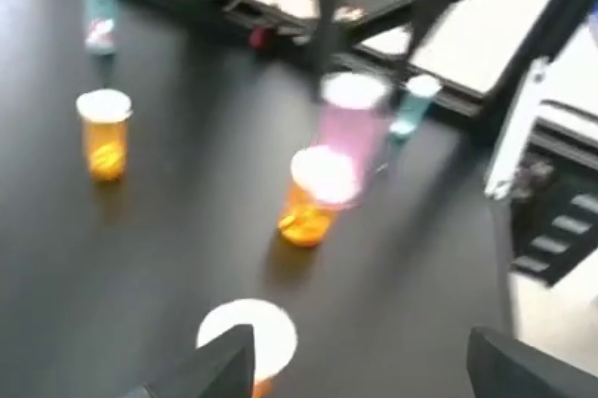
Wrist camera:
1. Is the strip of image to the left of the white cap at (104, 104) wider than the strip to its right?
No
2. Where should a text box go to avoid covering the white cap at (104, 104), right or left?
Right
